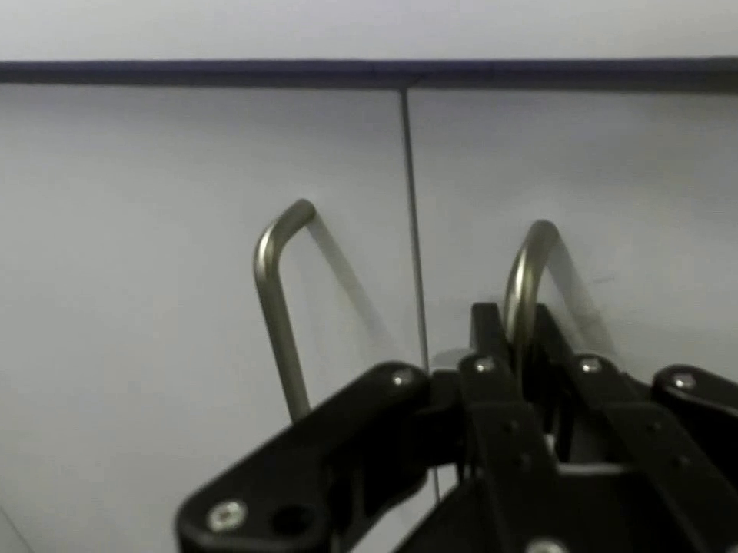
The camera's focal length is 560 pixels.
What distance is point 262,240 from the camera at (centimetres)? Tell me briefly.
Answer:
From the lens, point 262,240 is about 17.6 centimeters away.
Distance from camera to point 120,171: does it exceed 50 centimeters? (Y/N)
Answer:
N
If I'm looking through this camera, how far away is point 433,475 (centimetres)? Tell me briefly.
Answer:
The photo places point 433,475 at a depth of 25.1 centimeters.
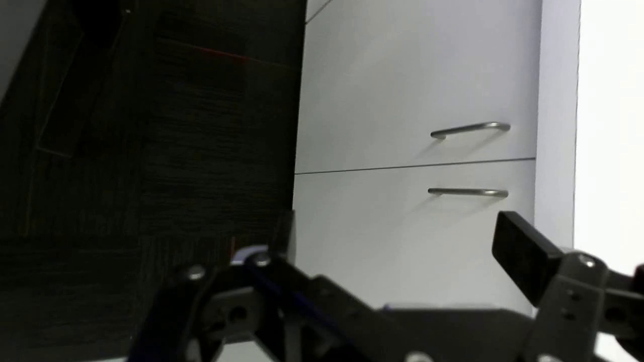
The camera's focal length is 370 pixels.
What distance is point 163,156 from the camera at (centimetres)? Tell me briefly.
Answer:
From the lens, point 163,156 is about 106.0 centimeters away.
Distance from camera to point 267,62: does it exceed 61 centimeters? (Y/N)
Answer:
Y
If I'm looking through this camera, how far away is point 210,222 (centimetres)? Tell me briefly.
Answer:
The photo places point 210,222 at a depth of 112.5 centimeters.
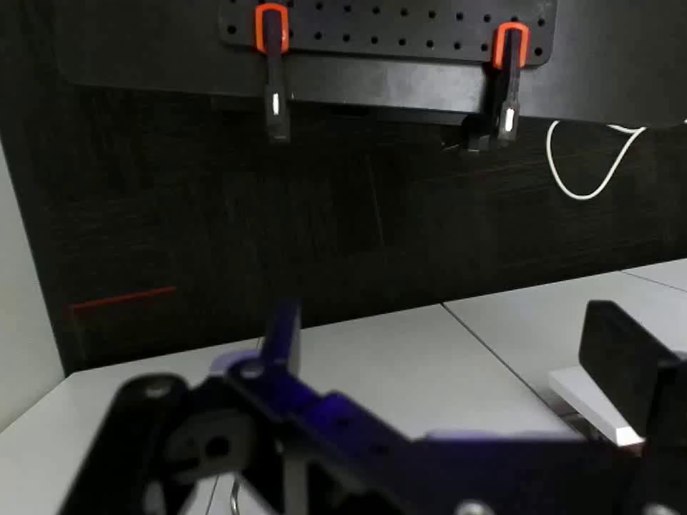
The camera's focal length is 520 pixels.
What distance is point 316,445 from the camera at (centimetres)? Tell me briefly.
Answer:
From the lens, point 316,445 is about 8.6 centimeters away.
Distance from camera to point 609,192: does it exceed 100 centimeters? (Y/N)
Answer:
Y
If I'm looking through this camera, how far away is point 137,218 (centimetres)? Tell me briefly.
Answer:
The photo places point 137,218 at a depth of 134.5 centimeters.
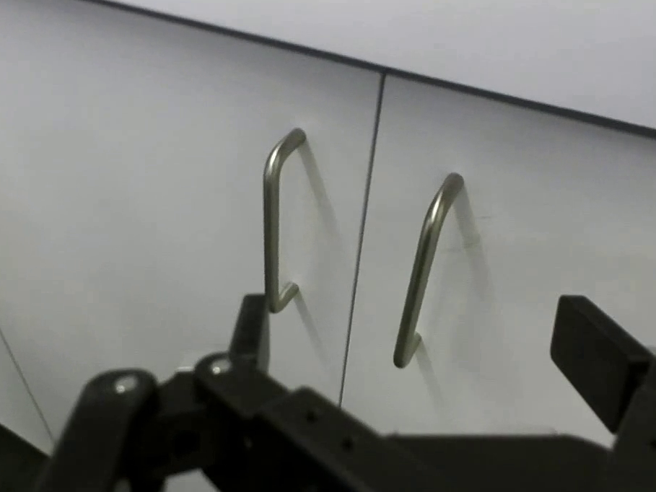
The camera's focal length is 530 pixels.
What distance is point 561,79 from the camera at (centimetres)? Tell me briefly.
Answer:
From the lens, point 561,79 is about 18.0 centimeters away.
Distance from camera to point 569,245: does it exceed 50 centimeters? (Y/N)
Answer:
N
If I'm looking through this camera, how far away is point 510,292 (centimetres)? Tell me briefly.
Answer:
The photo places point 510,292 at a depth of 26.3 centimeters.
